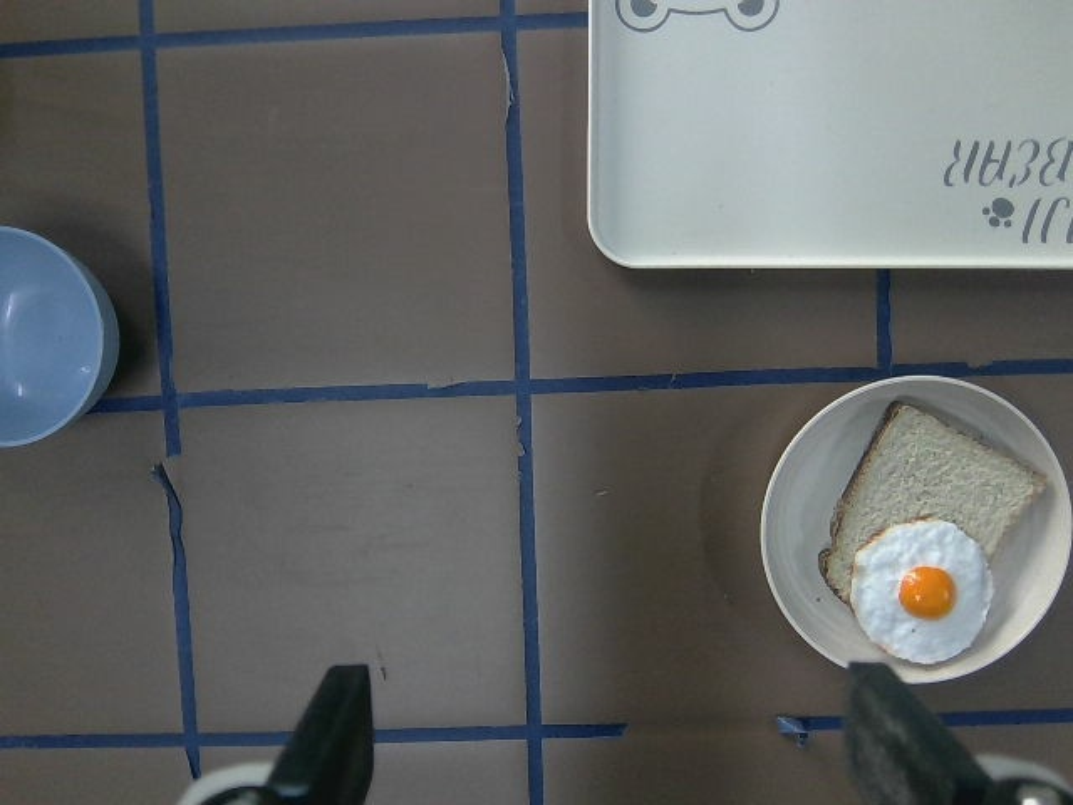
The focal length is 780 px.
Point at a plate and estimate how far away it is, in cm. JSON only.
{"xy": [810, 477], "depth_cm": 51.2}
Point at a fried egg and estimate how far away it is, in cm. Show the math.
Location: (922, 587)
Opposite edges: (921, 520), (921, 663)
Apparent size = 663 - 520 = 143 px
Real size ≈ 9.2 cm
Distance = focal length · real size / apparent size = 780 · 9.2 / 143 = 50.2 cm
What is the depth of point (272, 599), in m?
0.535
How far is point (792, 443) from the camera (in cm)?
48.7
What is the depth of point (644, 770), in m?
0.535
